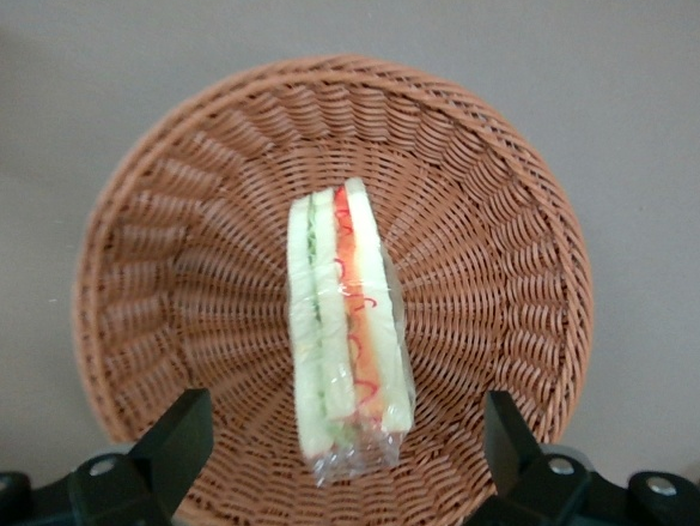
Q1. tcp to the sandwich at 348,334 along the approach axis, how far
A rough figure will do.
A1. 4 cm

